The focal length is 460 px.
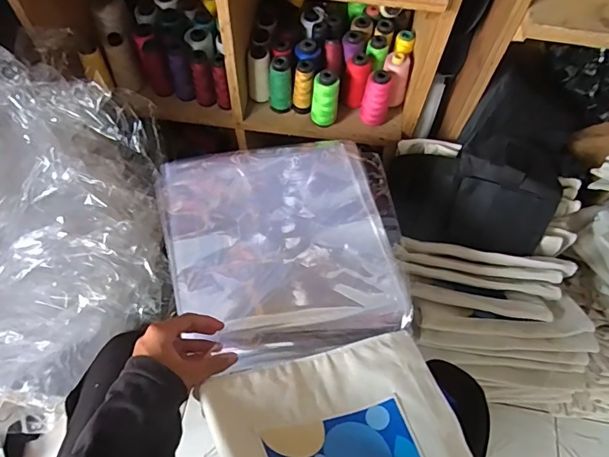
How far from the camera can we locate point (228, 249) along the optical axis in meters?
0.626

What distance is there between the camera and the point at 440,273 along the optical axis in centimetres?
79.8

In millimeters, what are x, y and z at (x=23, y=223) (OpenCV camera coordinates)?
(-392, -7, 640)

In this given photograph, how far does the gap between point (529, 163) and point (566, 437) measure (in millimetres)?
630

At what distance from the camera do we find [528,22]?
2.148 ft

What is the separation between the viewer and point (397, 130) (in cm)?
91.5

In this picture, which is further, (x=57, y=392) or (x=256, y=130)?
(x=256, y=130)

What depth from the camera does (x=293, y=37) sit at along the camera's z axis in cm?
89.7

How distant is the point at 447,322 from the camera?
0.782 m

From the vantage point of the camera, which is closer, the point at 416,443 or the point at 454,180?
the point at 416,443

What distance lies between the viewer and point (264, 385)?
465 millimetres

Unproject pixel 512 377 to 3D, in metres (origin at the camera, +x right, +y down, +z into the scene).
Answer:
(0.373, 0.266, 0.823)

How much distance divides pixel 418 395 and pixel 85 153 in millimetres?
587

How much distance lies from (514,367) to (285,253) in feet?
1.560

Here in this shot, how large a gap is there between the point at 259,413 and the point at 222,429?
0.143 feet

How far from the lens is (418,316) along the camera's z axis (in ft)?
2.577

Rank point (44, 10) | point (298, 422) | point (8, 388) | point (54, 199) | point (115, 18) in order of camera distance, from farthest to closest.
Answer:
point (115, 18) → point (44, 10) → point (54, 199) → point (8, 388) → point (298, 422)

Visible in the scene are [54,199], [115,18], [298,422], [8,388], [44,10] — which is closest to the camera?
[298,422]

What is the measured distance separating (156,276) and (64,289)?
130 mm

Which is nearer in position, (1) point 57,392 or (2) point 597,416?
(1) point 57,392

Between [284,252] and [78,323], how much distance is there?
1.017ft

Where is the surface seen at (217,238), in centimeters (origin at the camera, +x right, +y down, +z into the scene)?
(-12.0, 1.3, 63.2)

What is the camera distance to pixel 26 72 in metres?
0.647
